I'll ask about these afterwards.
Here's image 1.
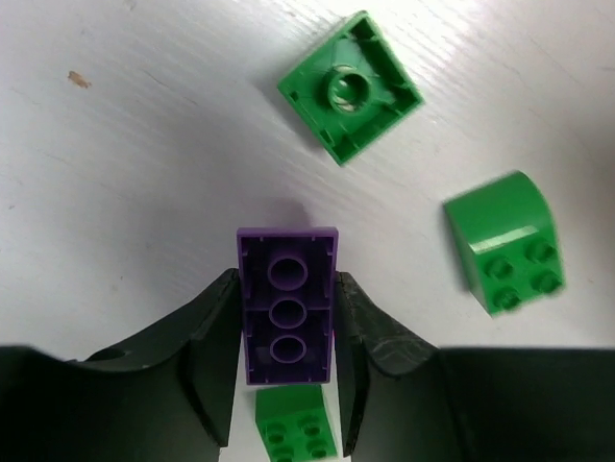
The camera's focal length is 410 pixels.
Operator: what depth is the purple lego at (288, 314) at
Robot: 5.7 in
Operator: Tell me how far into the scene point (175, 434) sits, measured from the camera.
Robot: 2.7 in
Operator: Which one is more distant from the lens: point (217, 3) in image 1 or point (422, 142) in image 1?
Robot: point (422, 142) in image 1
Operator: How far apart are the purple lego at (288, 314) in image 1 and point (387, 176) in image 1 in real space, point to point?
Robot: 2.5 in
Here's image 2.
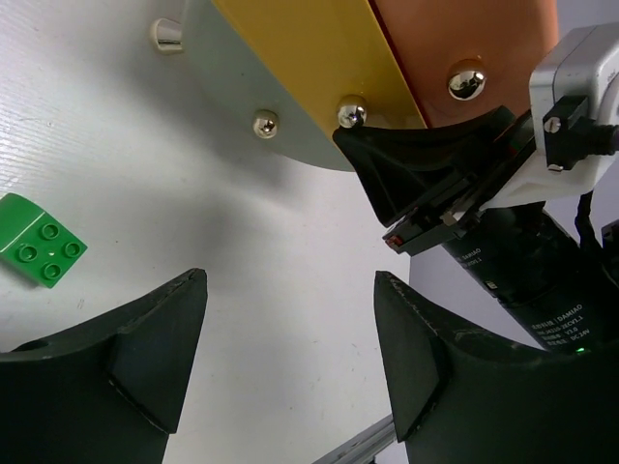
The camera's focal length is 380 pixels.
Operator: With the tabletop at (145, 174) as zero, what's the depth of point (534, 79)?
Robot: -5.5 in
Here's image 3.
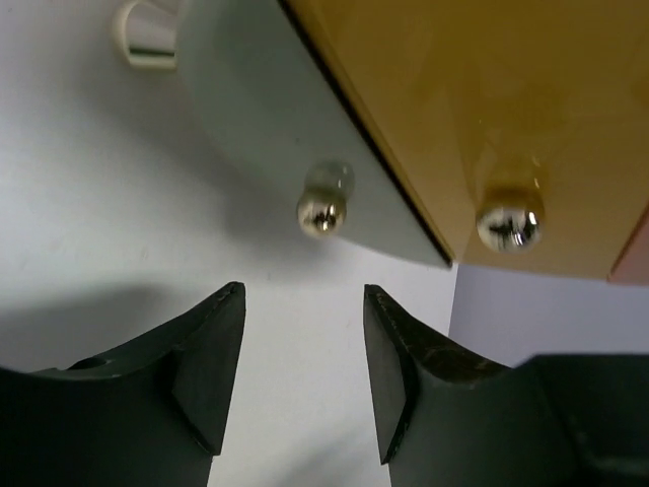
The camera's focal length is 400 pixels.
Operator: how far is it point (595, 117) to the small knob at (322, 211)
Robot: 4.0 in
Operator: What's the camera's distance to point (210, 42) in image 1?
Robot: 5.2 in
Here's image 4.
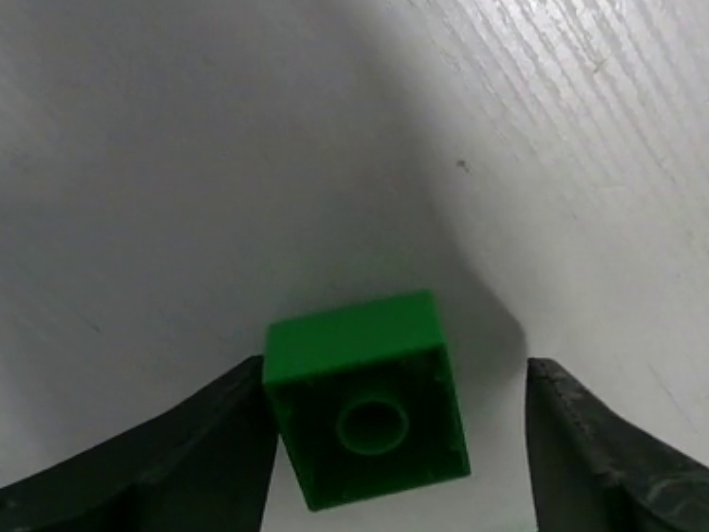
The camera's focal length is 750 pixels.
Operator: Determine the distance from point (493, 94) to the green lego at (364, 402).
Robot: 2.3 in
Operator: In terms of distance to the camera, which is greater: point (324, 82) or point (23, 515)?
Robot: point (324, 82)
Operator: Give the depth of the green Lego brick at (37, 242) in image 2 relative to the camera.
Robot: 8.2 in
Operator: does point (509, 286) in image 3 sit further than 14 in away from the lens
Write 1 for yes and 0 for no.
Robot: 1
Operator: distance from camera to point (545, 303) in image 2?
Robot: 8.2 in
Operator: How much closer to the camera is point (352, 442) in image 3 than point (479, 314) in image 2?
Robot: 14.1 in
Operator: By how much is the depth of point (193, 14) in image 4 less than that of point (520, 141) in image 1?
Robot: 1.3 in
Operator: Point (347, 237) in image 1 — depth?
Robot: 6.5 in
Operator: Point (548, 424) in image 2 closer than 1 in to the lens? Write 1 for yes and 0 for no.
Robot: 0
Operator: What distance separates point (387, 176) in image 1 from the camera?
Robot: 6.1 in
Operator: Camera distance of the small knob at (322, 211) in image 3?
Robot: 6.8 in
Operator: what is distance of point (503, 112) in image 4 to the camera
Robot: 5.2 in
